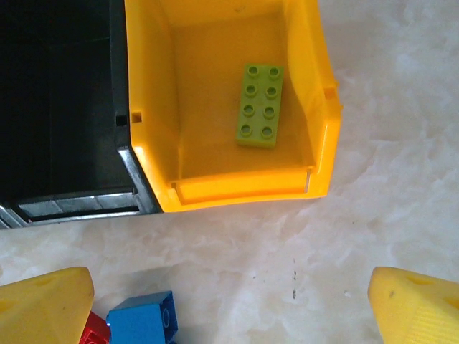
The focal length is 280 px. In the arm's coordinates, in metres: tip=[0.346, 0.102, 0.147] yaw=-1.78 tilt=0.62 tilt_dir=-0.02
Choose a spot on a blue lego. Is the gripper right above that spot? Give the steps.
Blue lego: at (144, 319)
Where the gripper would land: (252, 244)
Offset right in the image ~ -0.075 m
Offset up in the image ~ -0.051 m
Image right, in the arm's axes = (cos(yaw), sin(yaw)) = (cos(-1.78), sin(-1.78)) = (-0.208, -0.978)
Image up, in the arm's axes = (-sin(yaw), cos(yaw)) = (0.978, -0.208)
Move = offset right * image right + offset up * image up = -0.075 * (-0.208, -0.978) + (-0.051) * (0.978, -0.208) = (-0.034, 0.084) m
New position = tip + move = (0.346, 0.102) + (-0.034, 0.084) = (0.312, 0.186) m
Distance to move = sqrt((-0.034)**2 + 0.084**2) = 0.091 m
Lined up (within 0.02 m)? 0.091 >= 0.02, so no
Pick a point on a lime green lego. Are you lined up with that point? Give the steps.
Lime green lego: at (262, 85)
Where the gripper would land: (252, 244)
Offset right in the image ~ 0.011 m
Offset up in the image ~ 0.123 m
Image right, in the arm's axes = (cos(yaw), sin(yaw)) = (cos(-1.78), sin(-1.78)) = (-0.208, -0.978)
Image up, in the arm's axes = (-sin(yaw), cos(yaw)) = (0.978, -0.208)
Move = offset right * image right + offset up * image up = 0.011 * (-0.208, -0.978) + 0.123 * (0.978, -0.208) = (0.118, -0.036) m
New position = tip + move = (0.346, 0.102) + (0.118, -0.036) = (0.464, 0.066) m
Distance to move = sqrt(0.118**2 + (-0.036)**2) = 0.123 m
Lined up (within 0.02 m)? 0.123 >= 0.02, so no
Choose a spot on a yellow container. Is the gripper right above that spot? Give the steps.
Yellow container: at (190, 46)
Where the gripper would land: (252, 244)
Offset right in the image ~ -0.053 m
Offset up in the image ~ 0.173 m
Image right, in the arm's axes = (cos(yaw), sin(yaw)) = (cos(-1.78), sin(-1.78)) = (-0.208, -0.978)
Image up, in the arm's axes = (-sin(yaw), cos(yaw)) = (0.978, -0.208)
Move = offset right * image right + offset up * image up = -0.053 * (-0.208, -0.978) + 0.173 * (0.978, -0.208) = (0.180, 0.016) m
New position = tip + move = (0.346, 0.102) + (0.180, 0.016) = (0.526, 0.118) m
Distance to move = sqrt(0.180**2 + 0.016**2) = 0.181 m
Lined up (within 0.02 m)? 0.181 >= 0.02, so no
